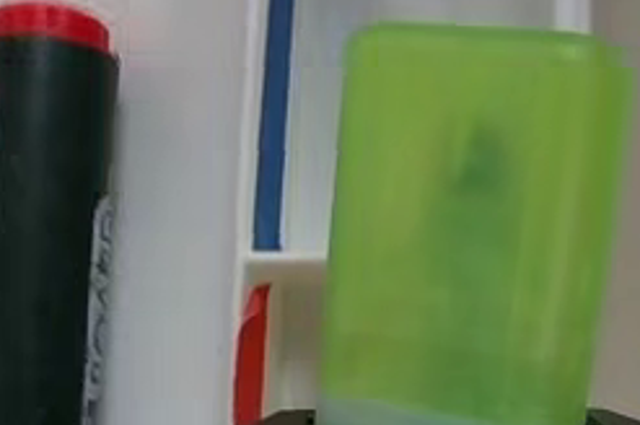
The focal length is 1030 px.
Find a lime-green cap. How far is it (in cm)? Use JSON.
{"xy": [478, 136], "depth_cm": 9.3}
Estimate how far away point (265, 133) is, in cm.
13.4
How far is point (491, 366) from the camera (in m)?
0.092
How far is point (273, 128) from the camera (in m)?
0.135
